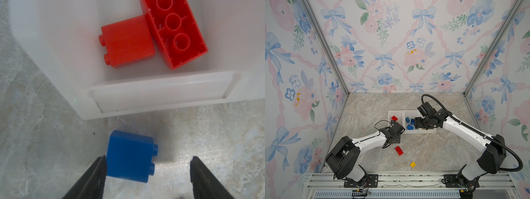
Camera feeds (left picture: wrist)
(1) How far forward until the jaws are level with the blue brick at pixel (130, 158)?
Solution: 11 mm
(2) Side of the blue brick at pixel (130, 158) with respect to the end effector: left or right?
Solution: left
